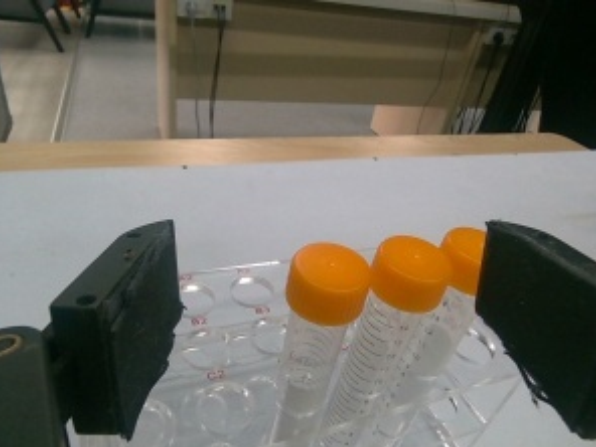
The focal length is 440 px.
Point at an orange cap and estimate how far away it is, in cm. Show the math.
Location: (329, 270)
Opposite edges: (288, 276), (367, 292)
Span in the image = √((367 - 288)² + (292 - 276)²) = 81 px
Real span ≈ 2.0 cm
Depth = focal length · real span / span in the image = 440 · 2.0 / 81 = 10.9 cm
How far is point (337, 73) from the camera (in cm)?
159.5
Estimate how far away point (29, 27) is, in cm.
331.4
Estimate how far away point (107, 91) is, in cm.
244.9
